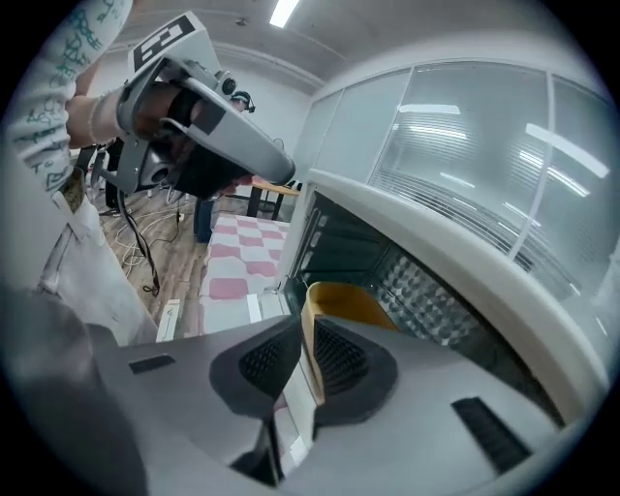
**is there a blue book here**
No.

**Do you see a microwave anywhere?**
Yes.

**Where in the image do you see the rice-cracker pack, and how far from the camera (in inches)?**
No rice-cracker pack in view, so I can't say.

